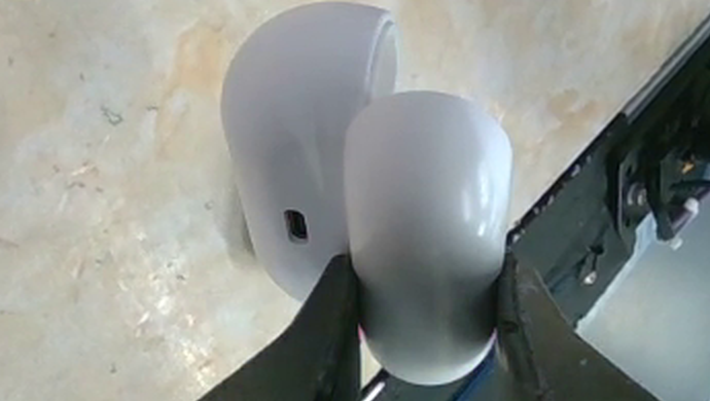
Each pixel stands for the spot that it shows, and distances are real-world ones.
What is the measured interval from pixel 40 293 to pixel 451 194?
0.477 ft

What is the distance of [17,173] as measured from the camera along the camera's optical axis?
211mm

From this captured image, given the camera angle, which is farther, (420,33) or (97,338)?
(420,33)

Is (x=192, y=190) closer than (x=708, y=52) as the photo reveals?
Yes

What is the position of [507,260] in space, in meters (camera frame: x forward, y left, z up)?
(0.141, -0.025, -0.009)

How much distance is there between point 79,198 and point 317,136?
0.12 metres

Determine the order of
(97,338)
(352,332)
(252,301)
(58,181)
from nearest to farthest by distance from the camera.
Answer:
(352,332), (58,181), (97,338), (252,301)

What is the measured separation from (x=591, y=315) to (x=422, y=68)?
27.6cm

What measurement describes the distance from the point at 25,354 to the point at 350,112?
14.3 centimetres

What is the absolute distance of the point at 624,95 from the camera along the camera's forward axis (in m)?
0.46

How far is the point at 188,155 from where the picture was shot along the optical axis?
0.812 ft

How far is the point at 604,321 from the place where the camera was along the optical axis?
21.70 inches

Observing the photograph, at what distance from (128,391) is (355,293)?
15.4 cm

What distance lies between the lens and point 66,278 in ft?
0.76

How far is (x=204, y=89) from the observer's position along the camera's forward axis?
24.2 centimetres

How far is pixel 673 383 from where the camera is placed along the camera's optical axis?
746 millimetres

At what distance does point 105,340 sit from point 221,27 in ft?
0.30

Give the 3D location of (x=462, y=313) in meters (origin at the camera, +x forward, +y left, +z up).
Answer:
(0.129, -0.016, -0.016)

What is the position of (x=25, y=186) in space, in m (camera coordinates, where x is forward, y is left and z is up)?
(0.213, 0.076, 0.004)

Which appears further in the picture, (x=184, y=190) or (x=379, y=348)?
(x=184, y=190)

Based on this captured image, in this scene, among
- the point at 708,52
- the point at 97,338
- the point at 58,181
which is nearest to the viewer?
the point at 58,181

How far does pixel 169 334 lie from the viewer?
269 mm

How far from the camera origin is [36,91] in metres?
0.20
